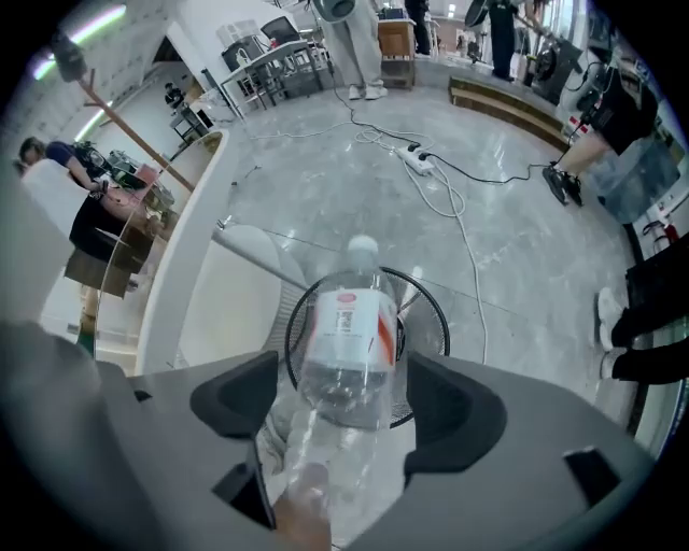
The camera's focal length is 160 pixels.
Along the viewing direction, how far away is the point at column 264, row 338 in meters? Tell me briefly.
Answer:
Maybe 0.300 m.
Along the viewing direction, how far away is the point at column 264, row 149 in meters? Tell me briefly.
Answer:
Maybe 1.029 m.
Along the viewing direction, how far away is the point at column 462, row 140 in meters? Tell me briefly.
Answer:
Maybe 0.651 m.
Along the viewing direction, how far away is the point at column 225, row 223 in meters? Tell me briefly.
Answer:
Maybe 0.790 m.
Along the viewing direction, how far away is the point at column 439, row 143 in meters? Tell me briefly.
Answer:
Maybe 0.667 m.
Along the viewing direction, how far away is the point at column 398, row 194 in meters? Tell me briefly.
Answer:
Maybe 0.595 m.
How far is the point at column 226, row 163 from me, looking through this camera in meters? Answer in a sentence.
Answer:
It's roughly 0.126 m from the lens.
